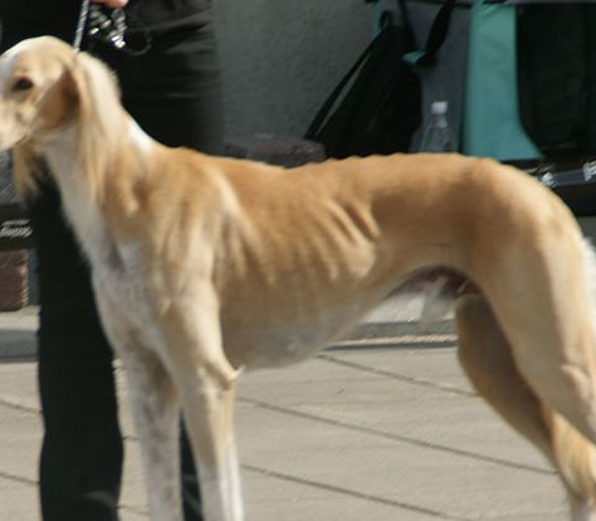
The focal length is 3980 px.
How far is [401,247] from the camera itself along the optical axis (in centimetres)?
998

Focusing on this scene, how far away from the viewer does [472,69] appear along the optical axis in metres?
22.1

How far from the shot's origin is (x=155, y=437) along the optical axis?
10.1 m

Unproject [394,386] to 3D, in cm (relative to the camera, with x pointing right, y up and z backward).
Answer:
(38, -50, -1583)

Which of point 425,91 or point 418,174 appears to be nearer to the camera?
point 418,174

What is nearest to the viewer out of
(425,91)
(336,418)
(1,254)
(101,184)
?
(101,184)

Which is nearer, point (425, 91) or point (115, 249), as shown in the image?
point (115, 249)

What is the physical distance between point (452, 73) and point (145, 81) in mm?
12346

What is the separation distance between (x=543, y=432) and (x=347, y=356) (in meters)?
6.08

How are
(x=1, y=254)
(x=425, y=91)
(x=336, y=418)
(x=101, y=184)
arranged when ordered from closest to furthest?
(x=101, y=184)
(x=336, y=418)
(x=1, y=254)
(x=425, y=91)

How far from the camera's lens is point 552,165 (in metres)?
17.8

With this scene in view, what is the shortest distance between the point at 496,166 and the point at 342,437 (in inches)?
173

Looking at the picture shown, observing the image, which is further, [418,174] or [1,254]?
[1,254]

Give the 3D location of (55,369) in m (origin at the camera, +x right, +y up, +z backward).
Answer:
(-0.65, -0.29, -10.63)

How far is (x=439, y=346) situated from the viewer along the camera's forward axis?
17198 millimetres

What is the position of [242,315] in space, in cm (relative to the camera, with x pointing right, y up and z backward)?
(-14, -14, -988)

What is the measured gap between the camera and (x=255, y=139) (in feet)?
66.0

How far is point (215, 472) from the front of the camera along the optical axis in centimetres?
980

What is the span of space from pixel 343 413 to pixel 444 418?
411 mm

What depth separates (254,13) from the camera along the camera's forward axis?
79.8 ft

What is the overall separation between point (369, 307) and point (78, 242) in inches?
29.9

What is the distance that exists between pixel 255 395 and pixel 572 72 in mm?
8350

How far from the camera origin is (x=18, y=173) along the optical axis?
9989 mm
